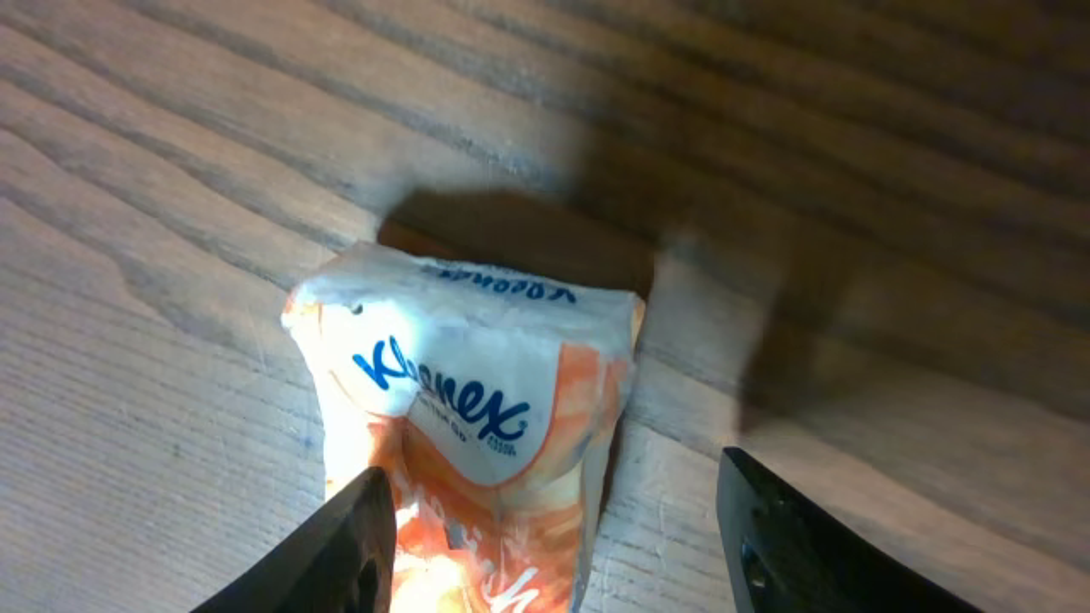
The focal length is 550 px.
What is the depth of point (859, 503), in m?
0.10
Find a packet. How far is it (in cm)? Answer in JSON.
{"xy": [467, 356], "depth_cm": 8.2}
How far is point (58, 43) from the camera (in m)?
0.10
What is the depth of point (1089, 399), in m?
0.09
